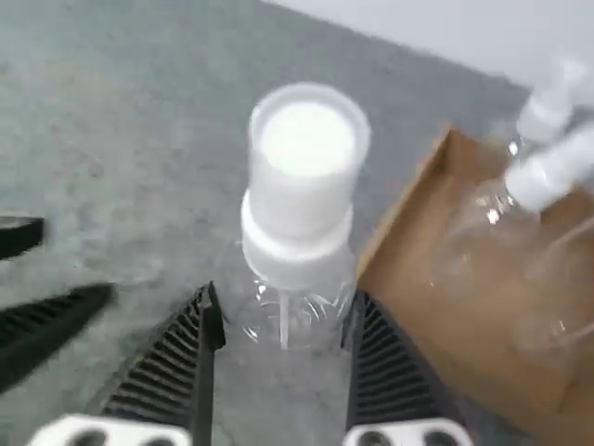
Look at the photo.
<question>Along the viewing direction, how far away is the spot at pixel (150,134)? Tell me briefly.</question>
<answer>Seen from the camera, the spot at pixel (150,134) lies at a depth of 412 mm.</answer>
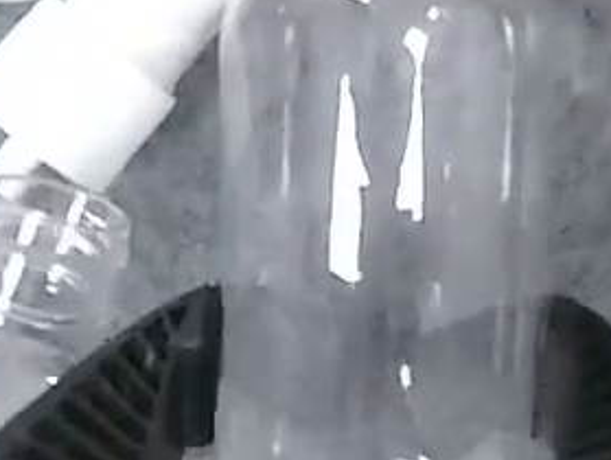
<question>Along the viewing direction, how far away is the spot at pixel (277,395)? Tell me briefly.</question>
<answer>Seen from the camera, the spot at pixel (277,395) lies at a depth of 127 mm.</answer>
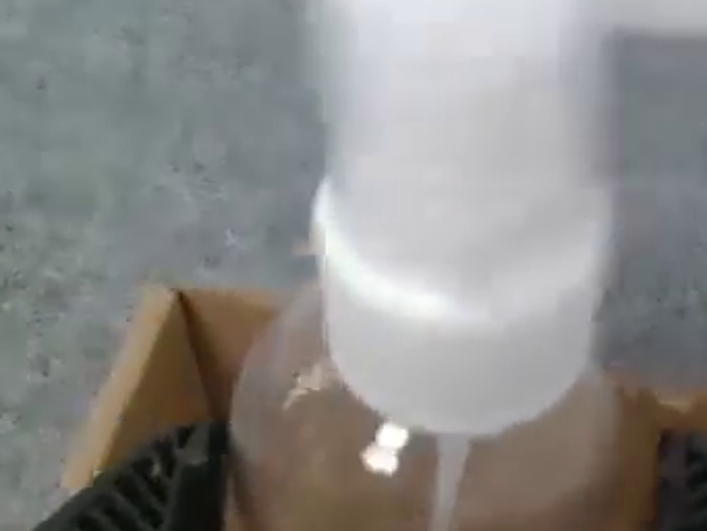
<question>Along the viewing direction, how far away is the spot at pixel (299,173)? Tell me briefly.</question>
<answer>Seen from the camera, the spot at pixel (299,173) lies at a depth of 270 mm.</answer>
